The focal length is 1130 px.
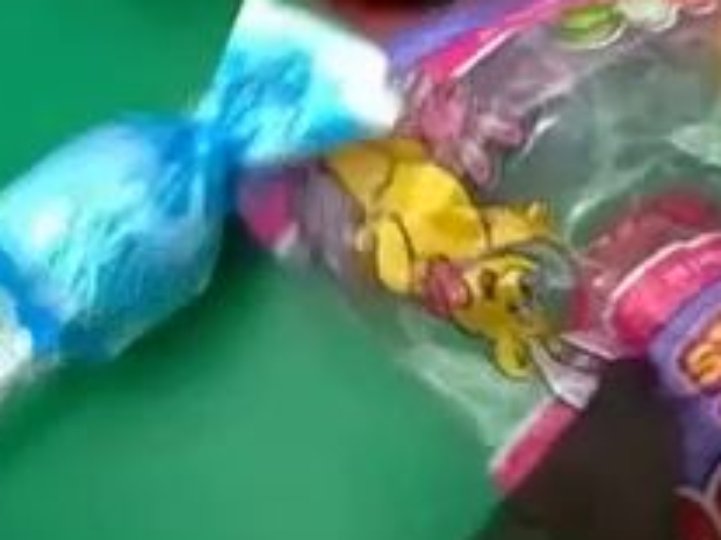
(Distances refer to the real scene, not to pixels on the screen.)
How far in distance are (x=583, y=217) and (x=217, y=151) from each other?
3.6 centimetres

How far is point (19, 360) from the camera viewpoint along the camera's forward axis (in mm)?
116

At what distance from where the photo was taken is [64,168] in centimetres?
11.2

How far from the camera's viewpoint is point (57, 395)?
0.404ft

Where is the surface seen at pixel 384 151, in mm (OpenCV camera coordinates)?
(3, -12, 111)

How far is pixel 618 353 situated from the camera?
0.102m

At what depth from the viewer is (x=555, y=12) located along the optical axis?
0.110 metres

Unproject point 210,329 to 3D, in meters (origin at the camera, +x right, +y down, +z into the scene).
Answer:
(-0.015, 0.006, 0.122)

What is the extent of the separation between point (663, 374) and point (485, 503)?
0.083 ft

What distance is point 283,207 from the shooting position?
0.380 feet

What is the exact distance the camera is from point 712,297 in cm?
10.0

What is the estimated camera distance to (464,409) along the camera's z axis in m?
0.112

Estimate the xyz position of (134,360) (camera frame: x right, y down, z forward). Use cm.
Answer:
(-2.3, 0.9, 12.3)

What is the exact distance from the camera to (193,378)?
0.121 m

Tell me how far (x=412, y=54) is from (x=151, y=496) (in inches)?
2.03

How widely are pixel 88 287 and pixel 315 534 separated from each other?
3.3 centimetres

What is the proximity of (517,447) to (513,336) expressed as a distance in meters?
0.011
